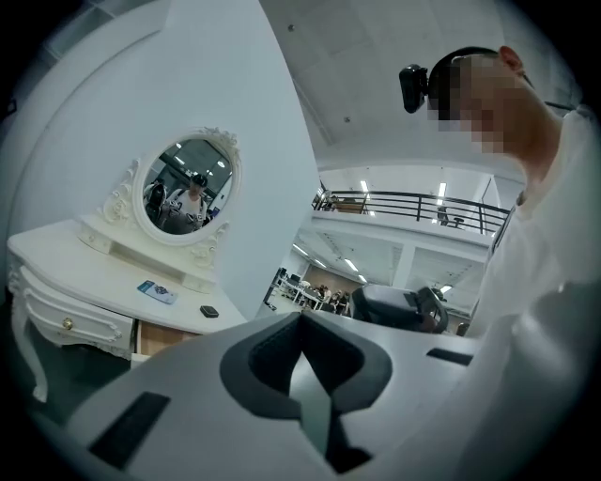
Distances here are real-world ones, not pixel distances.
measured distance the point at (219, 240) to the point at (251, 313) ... 0.677 m
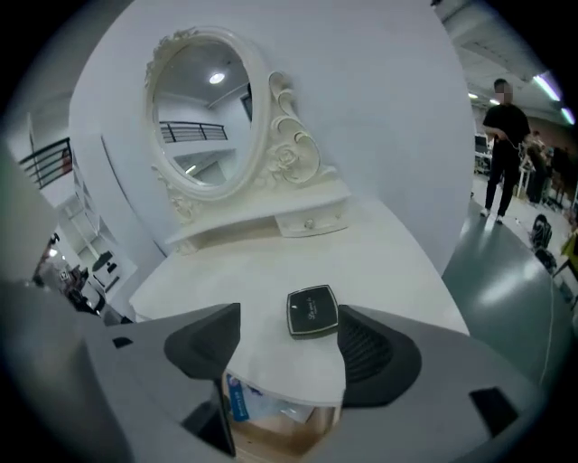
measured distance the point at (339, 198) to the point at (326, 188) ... 0.075 m
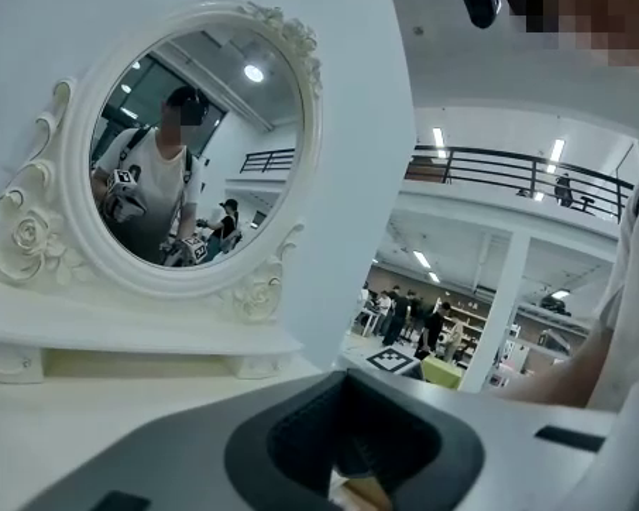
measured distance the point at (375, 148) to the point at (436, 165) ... 2.618 m
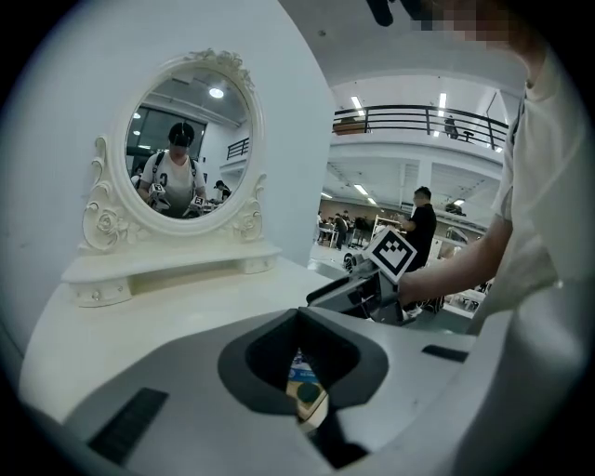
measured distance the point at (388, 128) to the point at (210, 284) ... 3.444 m
